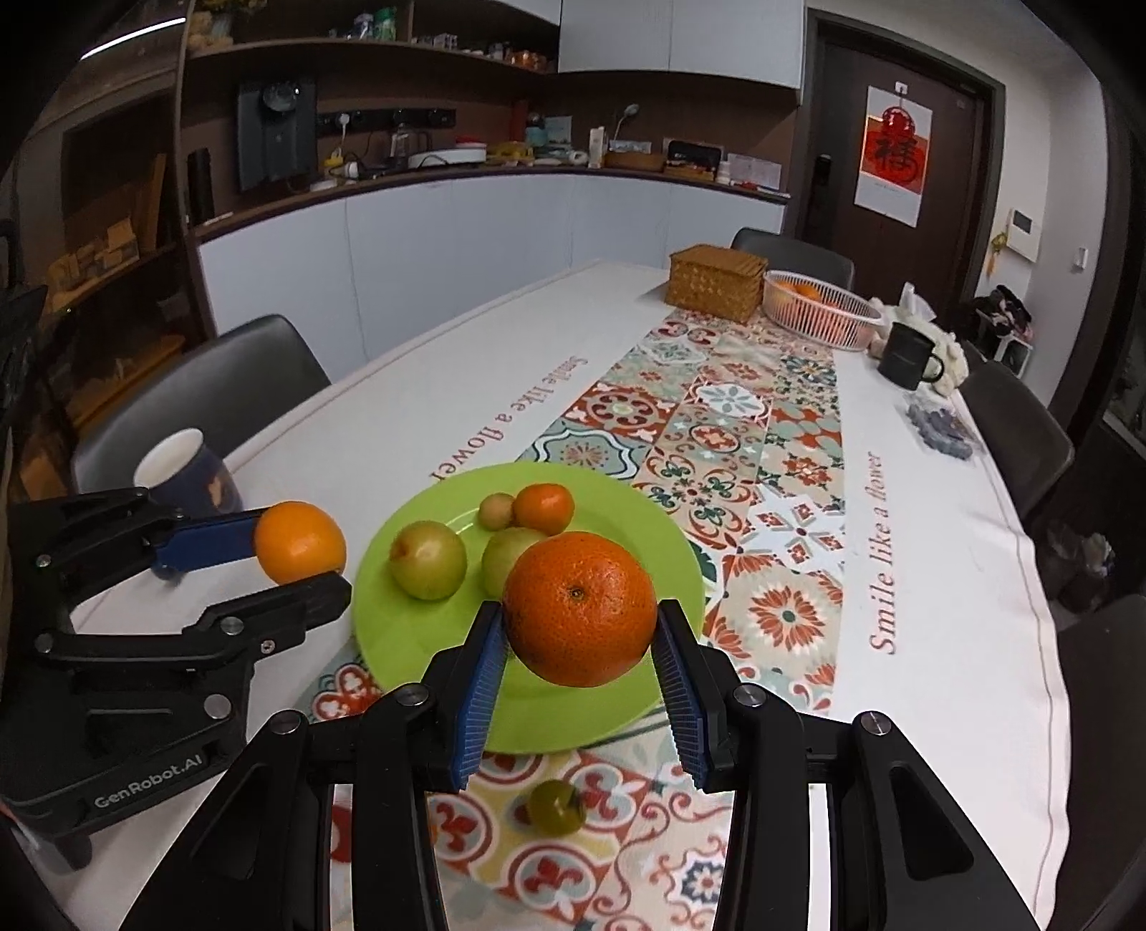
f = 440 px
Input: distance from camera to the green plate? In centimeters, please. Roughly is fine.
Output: 24
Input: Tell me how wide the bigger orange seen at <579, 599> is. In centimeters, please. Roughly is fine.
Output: 4
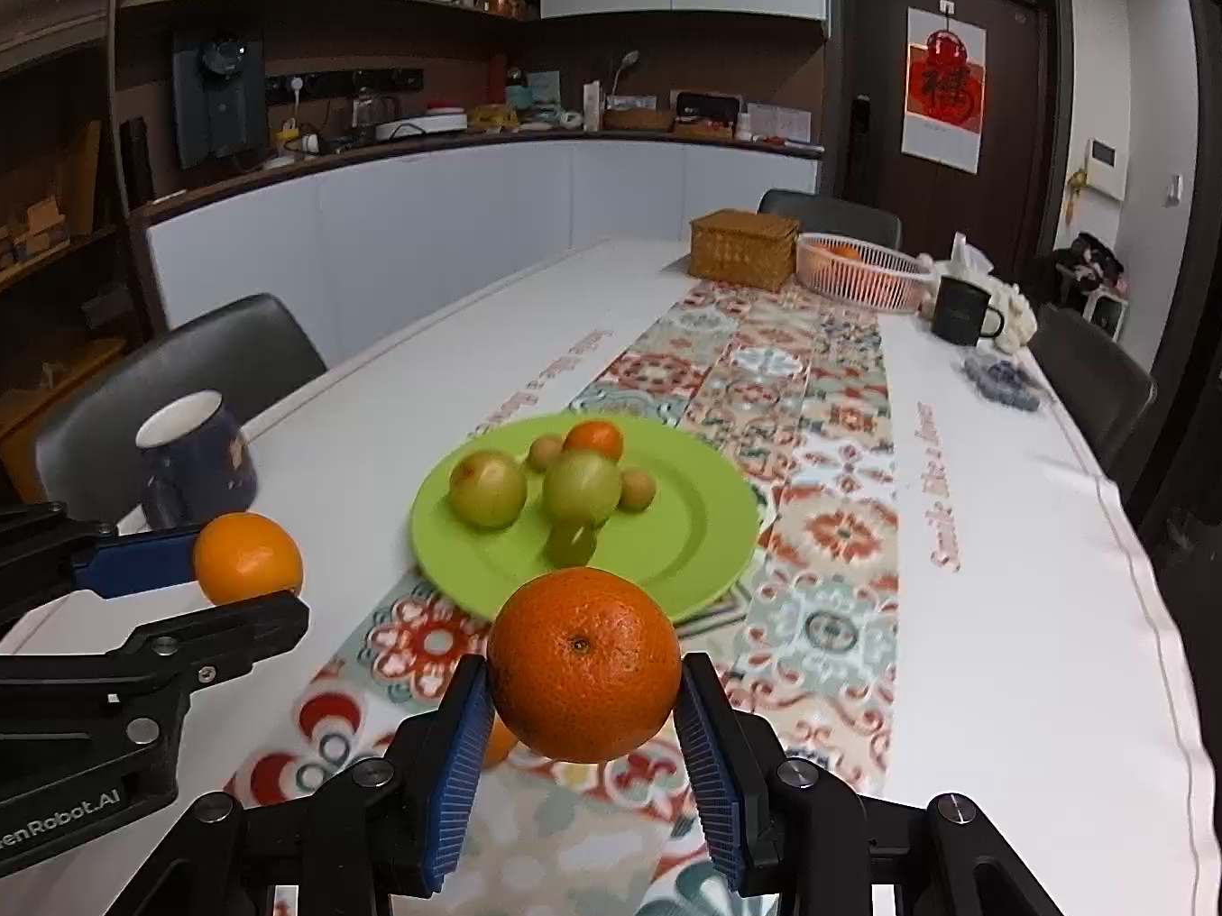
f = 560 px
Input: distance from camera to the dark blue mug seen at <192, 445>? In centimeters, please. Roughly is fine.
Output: 32
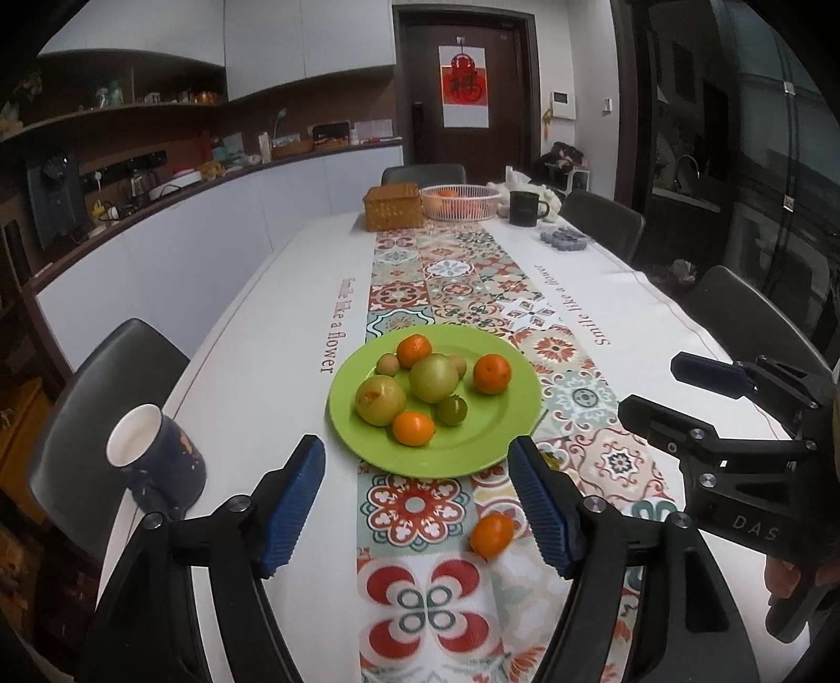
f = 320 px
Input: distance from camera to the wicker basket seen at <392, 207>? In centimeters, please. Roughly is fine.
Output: 81
